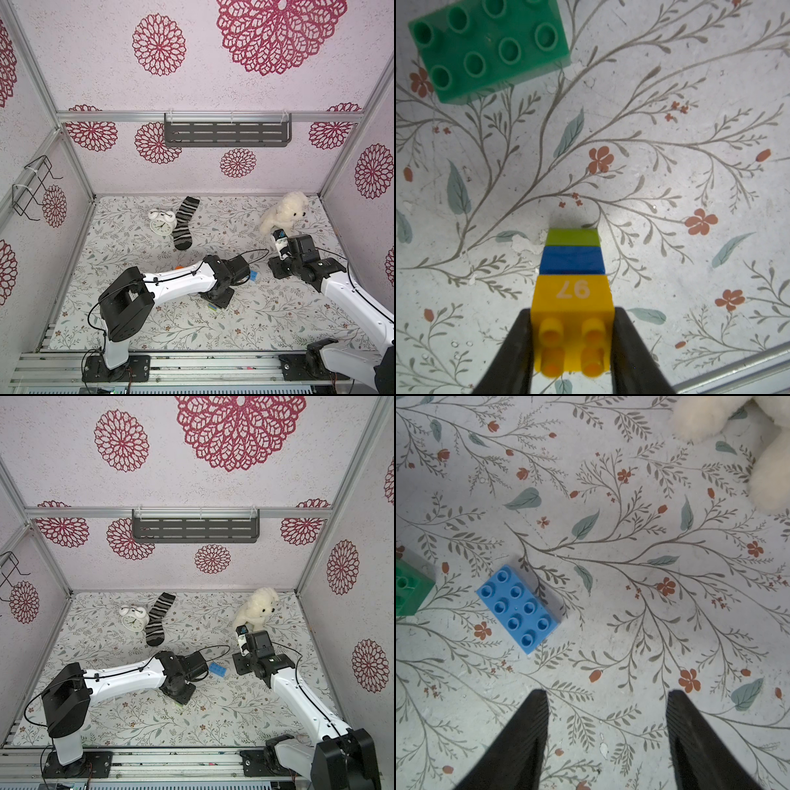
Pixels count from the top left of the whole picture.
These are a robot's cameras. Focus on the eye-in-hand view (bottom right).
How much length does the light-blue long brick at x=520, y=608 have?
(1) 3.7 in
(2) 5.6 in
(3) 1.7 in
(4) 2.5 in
(4)
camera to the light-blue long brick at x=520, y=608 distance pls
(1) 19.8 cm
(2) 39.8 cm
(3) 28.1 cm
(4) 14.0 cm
(1)
